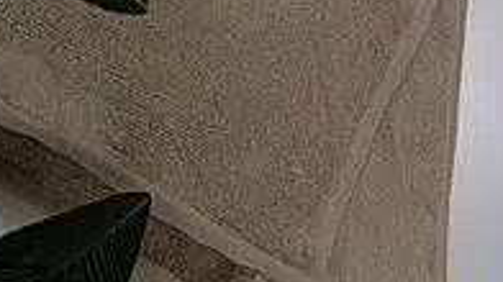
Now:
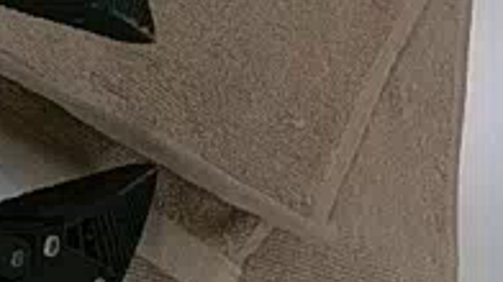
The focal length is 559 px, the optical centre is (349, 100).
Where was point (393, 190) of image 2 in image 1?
[386, 233]
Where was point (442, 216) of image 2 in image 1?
[433, 257]
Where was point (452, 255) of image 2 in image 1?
out of view
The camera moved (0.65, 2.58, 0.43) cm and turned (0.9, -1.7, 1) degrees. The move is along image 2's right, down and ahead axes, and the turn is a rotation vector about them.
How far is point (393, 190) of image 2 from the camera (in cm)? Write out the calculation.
In image 1: (386, 233)
Lens distortion: small
Without the rotation = (386, 233) rotated by (-0.9, 1.7, -1) degrees = (405, 242)
Parallax in y = 242 - 190 = 52 px
Pixels from centre = 242 - 100 = 142 px
Depth = (focal length · move down - pixels from centre · move ahead) / parallax = (559 · 2.58 - 142 · 0.43) / 52 = (1442.22 - 61.06) / 52 = 1381.16 / 52 = 26.6 cm
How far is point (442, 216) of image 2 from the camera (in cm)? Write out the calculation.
In image 1: (433, 257)
Lens distortion: small
Without the rotation = (433, 257) rotated by (-0.9, 1.7, -1) degrees = (453, 266)
Parallax in y = 266 - 216 = 50 px
Pixels from centre = 266 - 100 = 166 px
Depth = (focal length · move down - pixels from centre · move ahead) / parallax = (559 · 2.58 - 166 · 0.43) / 50 = (1442.22 - 71.38) / 50 = 1370.84 / 50 = 27.4 cm
